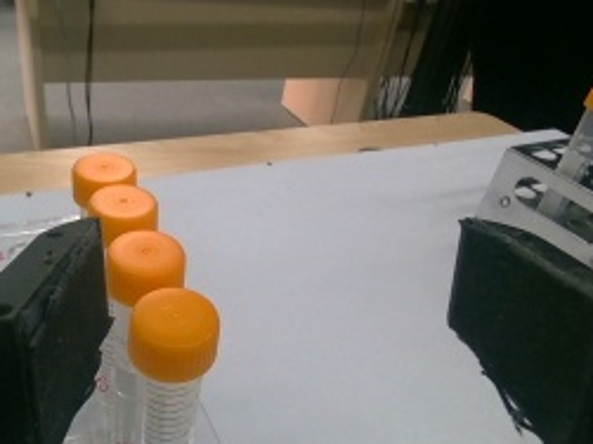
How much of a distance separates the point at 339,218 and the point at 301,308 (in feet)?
0.366

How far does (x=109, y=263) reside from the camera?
0.128 m

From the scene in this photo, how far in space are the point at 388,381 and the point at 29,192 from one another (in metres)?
0.272

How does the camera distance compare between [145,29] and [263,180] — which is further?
[145,29]

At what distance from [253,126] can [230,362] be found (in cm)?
202.3

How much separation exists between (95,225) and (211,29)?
61.83 inches

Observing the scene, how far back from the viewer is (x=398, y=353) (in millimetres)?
293

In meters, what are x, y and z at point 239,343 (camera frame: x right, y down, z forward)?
(-0.031, 0.066, 0.273)

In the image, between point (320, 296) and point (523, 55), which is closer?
point (320, 296)

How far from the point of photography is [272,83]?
2.719m

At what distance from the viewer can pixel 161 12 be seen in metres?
1.441

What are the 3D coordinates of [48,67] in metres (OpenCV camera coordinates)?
(-0.695, -0.436, 1.374)

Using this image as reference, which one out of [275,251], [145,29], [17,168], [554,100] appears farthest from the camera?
[145,29]

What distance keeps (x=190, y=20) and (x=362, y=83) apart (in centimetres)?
67.0

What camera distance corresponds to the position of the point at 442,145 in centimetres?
55.9

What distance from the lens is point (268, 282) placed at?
321mm

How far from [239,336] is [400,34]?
1.747 meters

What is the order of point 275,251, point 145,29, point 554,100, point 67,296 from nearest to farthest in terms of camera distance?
1. point 67,296
2. point 275,251
3. point 554,100
4. point 145,29

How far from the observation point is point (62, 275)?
74mm

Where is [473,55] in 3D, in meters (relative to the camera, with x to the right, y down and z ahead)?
(0.491, -0.468, 1.544)

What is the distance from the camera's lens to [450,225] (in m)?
0.424

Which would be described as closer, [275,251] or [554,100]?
[275,251]

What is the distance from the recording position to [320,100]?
2183 millimetres
